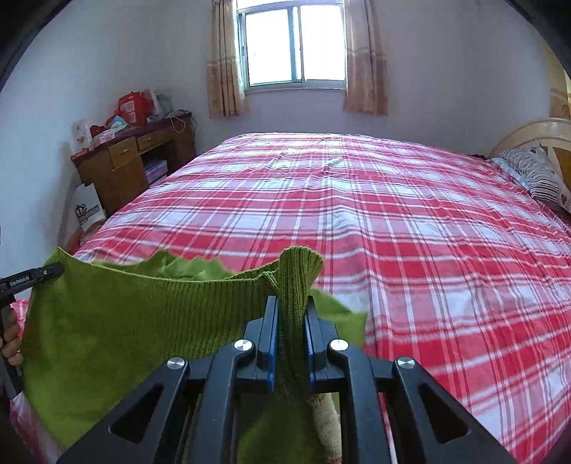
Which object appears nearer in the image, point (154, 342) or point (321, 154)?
point (154, 342)

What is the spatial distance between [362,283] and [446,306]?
115mm

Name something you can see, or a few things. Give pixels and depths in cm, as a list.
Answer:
- green knit garment (118, 321): 14.0 cm
- bed (393, 221): 35.3 cm

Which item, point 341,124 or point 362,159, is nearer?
point 362,159

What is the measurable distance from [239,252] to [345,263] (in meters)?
0.147

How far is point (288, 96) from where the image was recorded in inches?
63.48

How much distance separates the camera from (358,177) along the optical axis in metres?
0.512

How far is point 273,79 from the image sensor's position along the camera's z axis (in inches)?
62.78

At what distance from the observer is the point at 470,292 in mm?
213

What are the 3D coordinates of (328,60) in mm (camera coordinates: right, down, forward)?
(361, -1633, 1397)

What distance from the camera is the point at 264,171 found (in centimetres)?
57.0

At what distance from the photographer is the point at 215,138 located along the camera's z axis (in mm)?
1934

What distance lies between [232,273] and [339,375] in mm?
220

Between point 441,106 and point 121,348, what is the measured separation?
90.86 inches

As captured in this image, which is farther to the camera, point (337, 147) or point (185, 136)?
point (185, 136)

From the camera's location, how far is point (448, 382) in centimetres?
13.6

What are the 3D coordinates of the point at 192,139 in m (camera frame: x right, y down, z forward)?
(-0.967, -1.079, 1.895)

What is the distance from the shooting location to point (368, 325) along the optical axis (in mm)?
199
